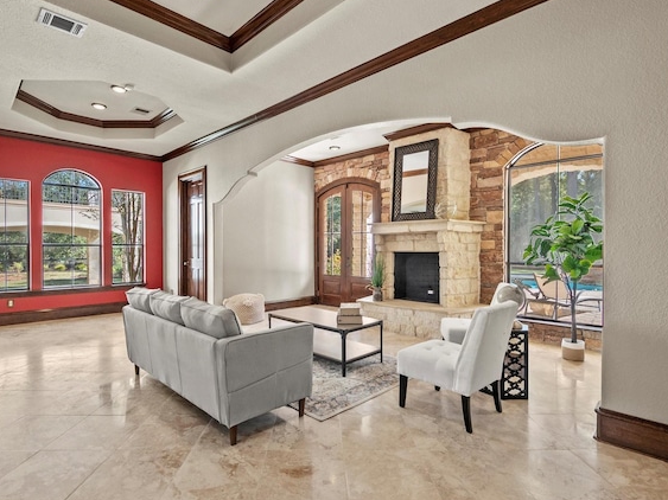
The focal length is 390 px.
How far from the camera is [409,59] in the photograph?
330 cm

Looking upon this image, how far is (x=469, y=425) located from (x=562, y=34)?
8.64 ft

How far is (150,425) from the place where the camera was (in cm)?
271

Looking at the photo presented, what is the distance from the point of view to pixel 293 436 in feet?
8.51

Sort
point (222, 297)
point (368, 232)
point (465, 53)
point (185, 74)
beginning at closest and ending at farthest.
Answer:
1. point (465, 53)
2. point (185, 74)
3. point (222, 297)
4. point (368, 232)

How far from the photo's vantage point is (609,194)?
2441mm

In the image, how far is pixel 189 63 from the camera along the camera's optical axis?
3568 mm

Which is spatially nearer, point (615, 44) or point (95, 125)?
point (615, 44)

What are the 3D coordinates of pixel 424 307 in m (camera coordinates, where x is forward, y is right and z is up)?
(5.32, 1.20, -0.76)

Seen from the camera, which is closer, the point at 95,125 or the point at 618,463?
the point at 618,463

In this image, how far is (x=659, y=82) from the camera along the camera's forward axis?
7.33ft

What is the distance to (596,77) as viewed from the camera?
2.43 meters

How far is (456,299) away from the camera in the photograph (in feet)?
17.6

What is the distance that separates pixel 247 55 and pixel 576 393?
4.09 m

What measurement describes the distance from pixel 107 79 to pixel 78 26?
1.05 meters

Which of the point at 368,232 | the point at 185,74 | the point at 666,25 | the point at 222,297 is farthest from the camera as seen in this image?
the point at 368,232

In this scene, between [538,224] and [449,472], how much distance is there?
3.94m

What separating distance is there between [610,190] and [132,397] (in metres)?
3.75

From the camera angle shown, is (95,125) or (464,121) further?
(95,125)

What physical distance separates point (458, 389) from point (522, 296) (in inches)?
43.3

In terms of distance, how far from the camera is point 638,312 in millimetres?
2363

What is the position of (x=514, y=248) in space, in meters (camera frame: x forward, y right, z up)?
(5.42, 2.45, 0.03)

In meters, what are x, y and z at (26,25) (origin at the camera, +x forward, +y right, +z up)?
(2.94, -2.39, 1.75)
